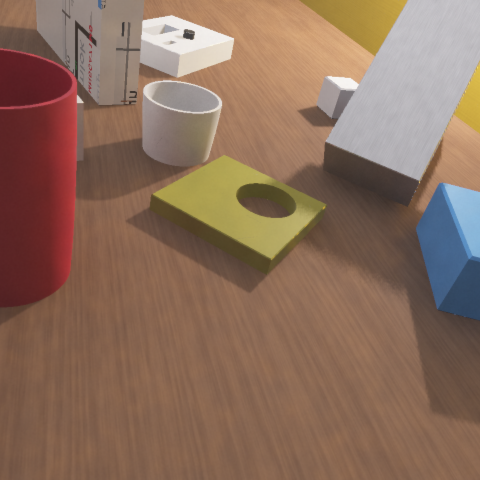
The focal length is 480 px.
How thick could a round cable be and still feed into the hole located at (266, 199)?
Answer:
0.04 m
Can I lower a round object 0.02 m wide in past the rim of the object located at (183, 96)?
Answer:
yes
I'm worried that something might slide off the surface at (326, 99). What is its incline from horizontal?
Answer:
90°
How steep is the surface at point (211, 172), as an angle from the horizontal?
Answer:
0°
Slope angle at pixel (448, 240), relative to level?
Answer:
90°
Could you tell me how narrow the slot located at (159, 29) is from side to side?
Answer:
0.02 m
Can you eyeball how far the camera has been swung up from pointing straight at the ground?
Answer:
54°
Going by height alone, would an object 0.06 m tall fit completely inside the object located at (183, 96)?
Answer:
no
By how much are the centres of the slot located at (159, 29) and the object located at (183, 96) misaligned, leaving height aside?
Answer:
0.20 m
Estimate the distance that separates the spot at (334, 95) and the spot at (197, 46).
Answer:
0.13 m
